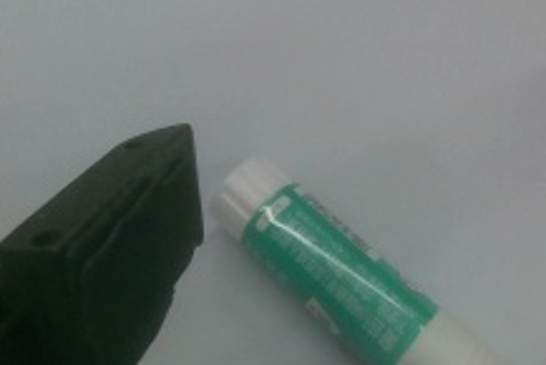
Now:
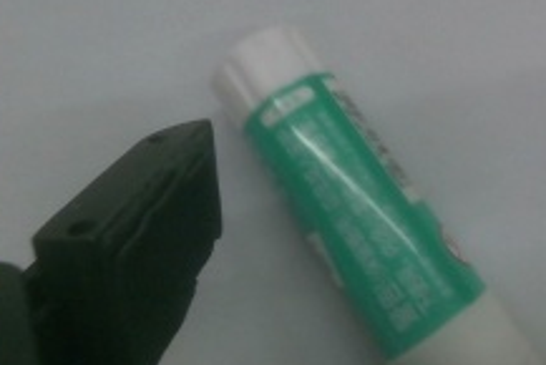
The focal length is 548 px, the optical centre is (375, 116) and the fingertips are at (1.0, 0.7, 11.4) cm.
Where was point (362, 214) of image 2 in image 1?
[342, 276]
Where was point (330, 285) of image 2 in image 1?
[328, 334]
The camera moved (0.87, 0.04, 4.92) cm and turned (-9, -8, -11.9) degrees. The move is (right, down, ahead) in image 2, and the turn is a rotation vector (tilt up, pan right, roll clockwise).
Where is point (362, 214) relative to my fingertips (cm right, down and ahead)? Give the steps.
Same point in image 1: (342, 276)
Lens distortion: small
Without the rotation = (342, 276) rotated by (9, 8, 11.9) degrees = (396, 184)
Shift in x = 396 − 362 = 34 px
Pixels from centre = 396 − 375 = 21 px
Depth = (focal length × move right − pixels from centre × move ahead) ÷ shift = (548 × 0.87 − 21 × 4.92) ÷ 34 = (476.76 − 103.32) ÷ 34 = 373.44 ÷ 34 = 11.0 cm
Right of the camera = (x − centre x) × depth ÷ focal length = (362 − 375) × 11.0 ÷ 548 = -0.3 cm
Down from the camera = (y − centre y) × depth ÷ focal length = (214 − 116) × 11.0 ÷ 548 = 2.0 cm
From the fingertips = (right, down, depth) − fingertips = (-0.3, 2.0, 11.0) − (1.0, 0.7, 11.4) = (-1.3, 1.3, -0.4) cm
Between the fingers? maybe
